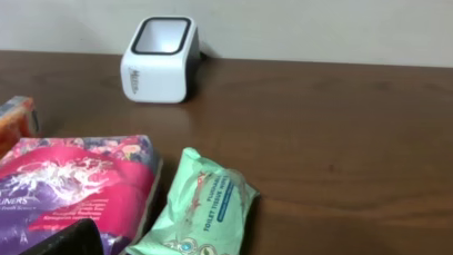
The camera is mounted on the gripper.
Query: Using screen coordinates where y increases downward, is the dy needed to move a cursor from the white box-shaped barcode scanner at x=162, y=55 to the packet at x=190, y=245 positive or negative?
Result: positive
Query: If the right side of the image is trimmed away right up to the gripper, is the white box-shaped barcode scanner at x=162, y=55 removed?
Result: no
